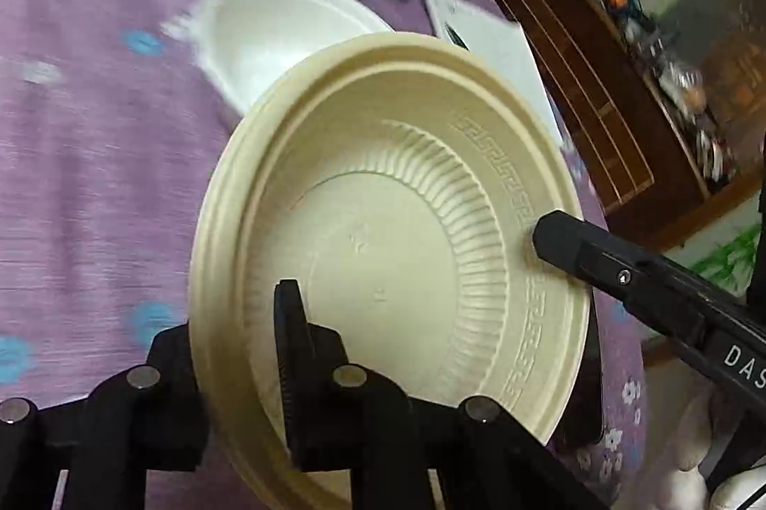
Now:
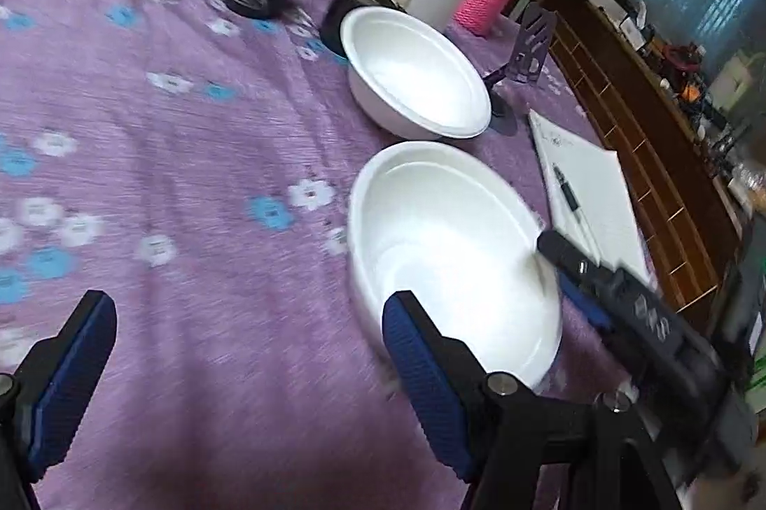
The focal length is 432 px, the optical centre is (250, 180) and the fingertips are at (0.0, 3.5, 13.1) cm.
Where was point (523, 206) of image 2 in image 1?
[380, 22]
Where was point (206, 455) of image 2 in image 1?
[76, 239]
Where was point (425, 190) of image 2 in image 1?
[286, 16]
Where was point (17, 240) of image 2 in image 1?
out of view
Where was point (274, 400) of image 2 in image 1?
[140, 190]
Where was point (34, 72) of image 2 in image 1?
out of view
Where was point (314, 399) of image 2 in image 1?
[178, 190]
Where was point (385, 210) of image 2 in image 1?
[242, 28]
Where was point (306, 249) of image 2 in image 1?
[175, 69]
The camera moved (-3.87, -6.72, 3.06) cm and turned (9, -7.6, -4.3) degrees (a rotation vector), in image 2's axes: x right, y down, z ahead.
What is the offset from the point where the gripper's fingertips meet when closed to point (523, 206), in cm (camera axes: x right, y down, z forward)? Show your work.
In image 1: (380, 22)
Lens distortion: too large to triangulate
Estimated depth ≈ 23.4 cm
Right of the camera ≈ 17.4 cm
Down from the camera ≈ 1.6 cm
From the fingertips = (right, down, depth) − fingertips = (17.4, 1.6, 23.4) − (0.0, 3.5, 13.1) = (17.4, -1.9, 10.3) cm
Between the fingers? no
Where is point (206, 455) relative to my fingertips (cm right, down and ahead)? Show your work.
In image 1: (76, 239)
Lens distortion: too large to triangulate
Estimated depth ≈ 15.8 cm
Right of the camera ≈ -1.9 cm
Down from the camera ≈ 11.8 cm
From the fingertips = (right, down, depth) − fingertips = (-1.9, 11.8, 15.8) − (0.0, 3.5, 13.1) = (-1.9, 8.3, 2.7) cm
Between the fingers? no
